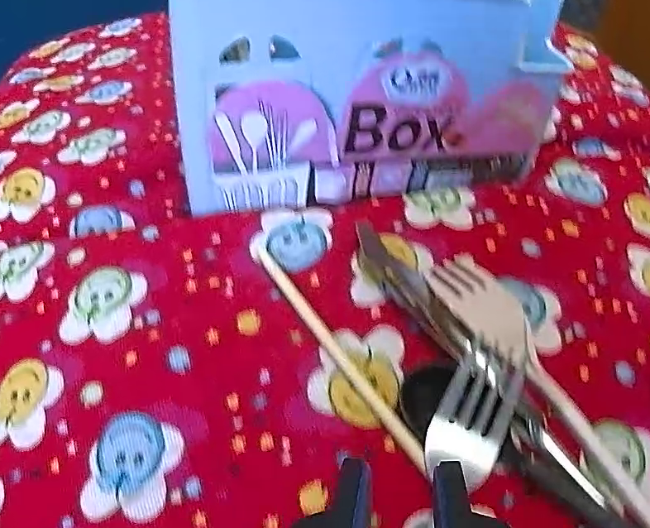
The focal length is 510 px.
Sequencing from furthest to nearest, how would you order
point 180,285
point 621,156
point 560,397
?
point 621,156, point 180,285, point 560,397

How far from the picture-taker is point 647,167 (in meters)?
0.306

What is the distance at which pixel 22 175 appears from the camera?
0.846 feet

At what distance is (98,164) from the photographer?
10.53 inches

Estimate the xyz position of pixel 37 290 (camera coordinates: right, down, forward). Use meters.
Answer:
(-0.130, 0.007, 0.205)

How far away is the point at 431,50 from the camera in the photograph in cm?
19.8

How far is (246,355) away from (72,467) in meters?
0.076

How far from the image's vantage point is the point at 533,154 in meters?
0.262

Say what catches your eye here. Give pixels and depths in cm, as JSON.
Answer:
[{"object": "dark spoon", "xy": [426, 394], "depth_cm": 15.9}, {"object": "light blue utensil box", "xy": [359, 91], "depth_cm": 20.5}, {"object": "chopstick", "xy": [334, 347], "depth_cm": 18.3}, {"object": "metal fork", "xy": [466, 418], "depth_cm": 15.5}, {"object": "beige plastic fork", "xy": [485, 306], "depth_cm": 19.0}, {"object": "red flowered tablecloth", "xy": [86, 356], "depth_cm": 18.2}]

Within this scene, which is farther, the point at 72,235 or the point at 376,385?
the point at 72,235

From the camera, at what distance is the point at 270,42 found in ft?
0.607

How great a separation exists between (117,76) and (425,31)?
10.11 inches

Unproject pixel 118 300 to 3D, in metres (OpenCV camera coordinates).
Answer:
(-0.086, 0.013, 0.200)

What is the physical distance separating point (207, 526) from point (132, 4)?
0.862m

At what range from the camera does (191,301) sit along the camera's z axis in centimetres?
20.0

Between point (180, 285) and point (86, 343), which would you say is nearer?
point (86, 343)

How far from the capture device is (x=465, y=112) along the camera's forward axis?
0.741 feet

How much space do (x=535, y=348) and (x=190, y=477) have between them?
0.135m
